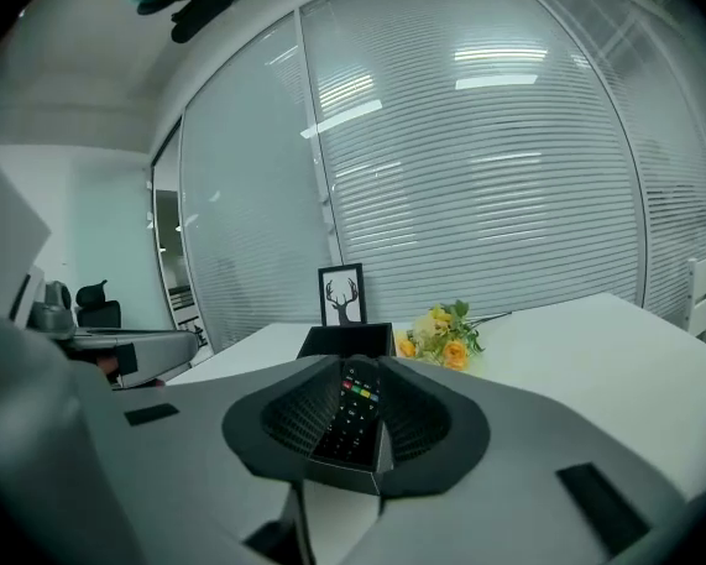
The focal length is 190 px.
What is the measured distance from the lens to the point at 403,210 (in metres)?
0.496

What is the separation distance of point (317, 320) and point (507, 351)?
0.588 metres

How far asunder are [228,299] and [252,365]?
0.624m

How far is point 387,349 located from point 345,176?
0.517 m

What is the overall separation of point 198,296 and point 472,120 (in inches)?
65.31

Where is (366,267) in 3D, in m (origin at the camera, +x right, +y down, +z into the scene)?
(0.042, -0.046, 0.575)

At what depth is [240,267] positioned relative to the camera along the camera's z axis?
80.4cm

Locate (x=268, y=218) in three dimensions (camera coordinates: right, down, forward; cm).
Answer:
(-33.1, -24.9, 67.1)

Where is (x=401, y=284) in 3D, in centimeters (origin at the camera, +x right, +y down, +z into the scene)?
(14.4, 0.8, 54.8)

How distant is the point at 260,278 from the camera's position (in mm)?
764

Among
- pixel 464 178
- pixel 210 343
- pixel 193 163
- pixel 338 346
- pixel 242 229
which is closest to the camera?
pixel 338 346

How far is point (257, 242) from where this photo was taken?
0.723 meters

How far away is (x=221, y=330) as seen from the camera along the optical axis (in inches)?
40.28

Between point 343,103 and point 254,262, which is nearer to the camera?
point 343,103

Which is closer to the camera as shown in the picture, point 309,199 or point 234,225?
point 309,199

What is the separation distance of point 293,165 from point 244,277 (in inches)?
21.55

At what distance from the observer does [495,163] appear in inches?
14.69

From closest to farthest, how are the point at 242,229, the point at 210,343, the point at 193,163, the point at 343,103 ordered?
the point at 343,103 < the point at 242,229 < the point at 193,163 < the point at 210,343

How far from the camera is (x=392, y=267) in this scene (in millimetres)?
546

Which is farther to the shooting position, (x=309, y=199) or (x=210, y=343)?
(x=210, y=343)

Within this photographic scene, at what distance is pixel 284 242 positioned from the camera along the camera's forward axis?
0.667 metres

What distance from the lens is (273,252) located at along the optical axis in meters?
0.700

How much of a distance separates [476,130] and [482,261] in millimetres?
373
